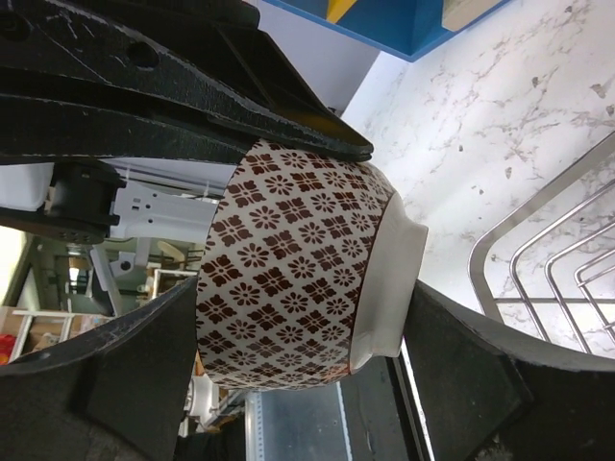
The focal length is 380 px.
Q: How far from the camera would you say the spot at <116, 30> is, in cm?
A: That's 10.8 centimetres.
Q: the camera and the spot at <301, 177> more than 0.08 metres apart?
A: Yes.
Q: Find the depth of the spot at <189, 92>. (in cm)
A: Its depth is about 12.1 centimetres.
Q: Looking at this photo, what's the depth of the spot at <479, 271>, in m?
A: The camera is 0.241 metres from the spot at <479, 271>.
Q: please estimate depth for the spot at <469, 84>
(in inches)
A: Approximately 16.5 inches.
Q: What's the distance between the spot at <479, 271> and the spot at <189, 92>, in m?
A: The distance is about 0.204 metres.
